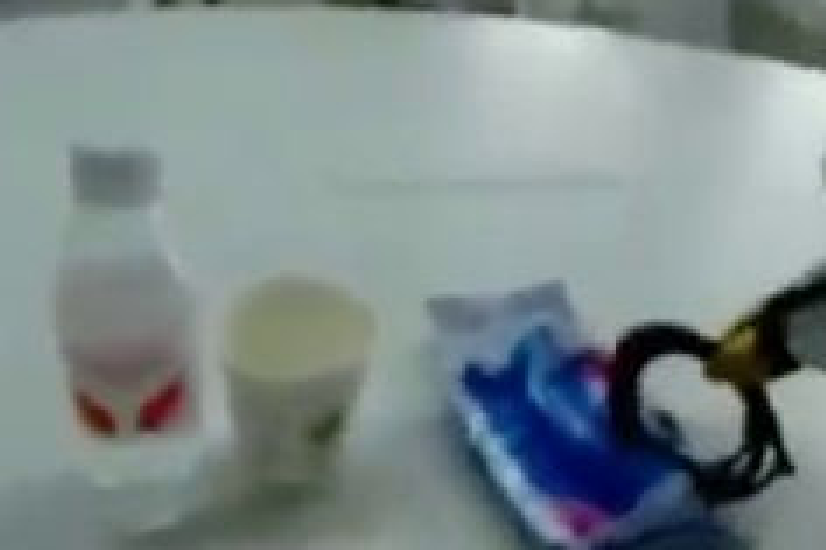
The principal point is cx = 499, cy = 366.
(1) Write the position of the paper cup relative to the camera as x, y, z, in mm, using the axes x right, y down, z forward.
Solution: (-87, -7, 319)
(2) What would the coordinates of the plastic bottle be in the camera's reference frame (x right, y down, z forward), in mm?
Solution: (-127, -6, 235)
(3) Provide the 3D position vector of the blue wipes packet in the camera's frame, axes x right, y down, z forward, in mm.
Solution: (53, 77, 344)
